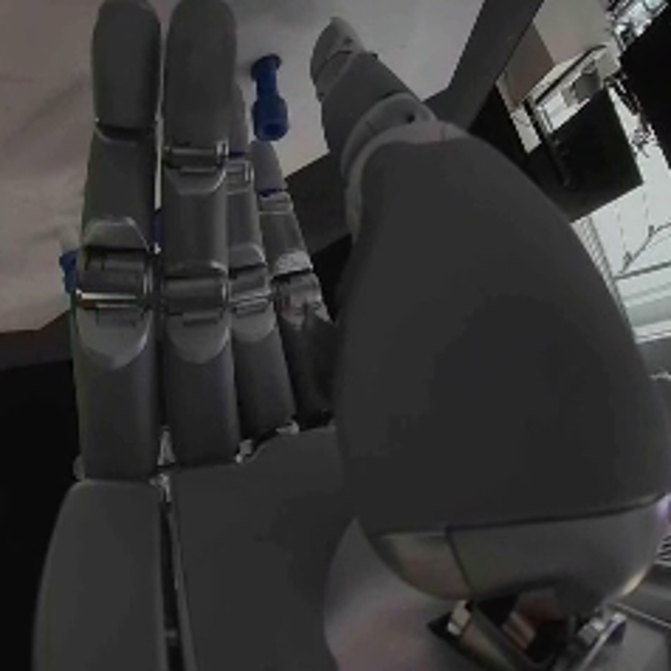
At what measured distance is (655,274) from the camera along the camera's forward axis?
2.655 meters

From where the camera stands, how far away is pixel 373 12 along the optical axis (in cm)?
12.3

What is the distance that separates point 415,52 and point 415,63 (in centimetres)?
1.3

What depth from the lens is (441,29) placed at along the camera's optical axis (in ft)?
0.540

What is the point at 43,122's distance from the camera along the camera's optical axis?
0.316 ft

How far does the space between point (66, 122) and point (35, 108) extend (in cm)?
1.3

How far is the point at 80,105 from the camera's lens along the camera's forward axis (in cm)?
10.0

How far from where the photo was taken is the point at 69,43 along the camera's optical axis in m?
0.077

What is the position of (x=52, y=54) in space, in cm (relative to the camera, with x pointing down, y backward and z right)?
(-5.7, -7.7, -8.4)

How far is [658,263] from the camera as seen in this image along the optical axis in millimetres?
2584

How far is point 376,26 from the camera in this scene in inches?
5.22

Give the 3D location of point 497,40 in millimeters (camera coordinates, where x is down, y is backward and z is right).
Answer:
(-164, -216, 118)

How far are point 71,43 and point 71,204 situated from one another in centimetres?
7.7

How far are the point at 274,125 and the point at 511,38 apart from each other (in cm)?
21.8

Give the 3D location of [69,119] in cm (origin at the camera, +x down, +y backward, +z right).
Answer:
(-5.2, -10.2, -9.4)

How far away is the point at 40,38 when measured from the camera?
70mm
